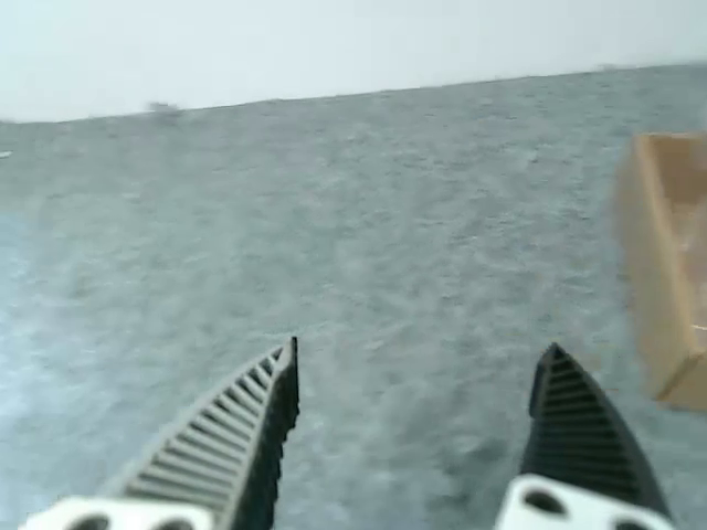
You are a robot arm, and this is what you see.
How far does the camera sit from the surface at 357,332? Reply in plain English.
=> Estimated at 26.1cm.
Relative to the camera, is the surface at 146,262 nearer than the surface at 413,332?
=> no
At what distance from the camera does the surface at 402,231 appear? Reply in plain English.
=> Approximately 29.8cm.
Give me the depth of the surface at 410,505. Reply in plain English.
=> Roughly 20.8cm from the viewpoint.
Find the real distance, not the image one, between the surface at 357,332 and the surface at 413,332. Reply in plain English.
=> Roughly 2.9cm in a straight line.
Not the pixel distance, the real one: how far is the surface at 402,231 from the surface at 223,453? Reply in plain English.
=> roughly 22.4cm
